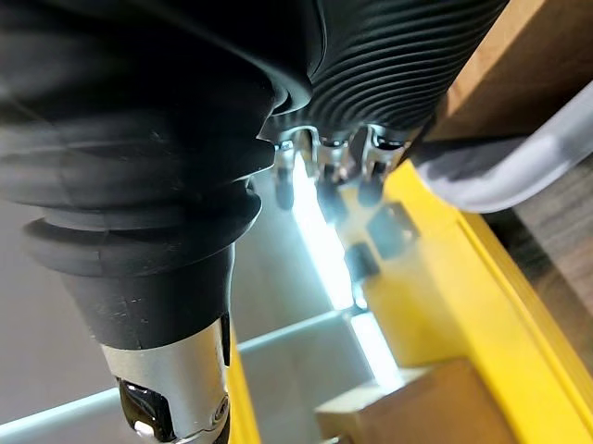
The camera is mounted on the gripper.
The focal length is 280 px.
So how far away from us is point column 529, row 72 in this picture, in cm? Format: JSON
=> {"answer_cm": 20.4}
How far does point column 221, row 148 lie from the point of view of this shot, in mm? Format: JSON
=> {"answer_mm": 60}
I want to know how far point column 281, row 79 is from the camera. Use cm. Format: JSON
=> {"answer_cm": 6.6}
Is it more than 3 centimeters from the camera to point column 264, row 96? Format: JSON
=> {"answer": true}
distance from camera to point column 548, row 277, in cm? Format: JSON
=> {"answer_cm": 60.3}
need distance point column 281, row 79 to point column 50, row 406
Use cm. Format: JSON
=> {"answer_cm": 123.3}
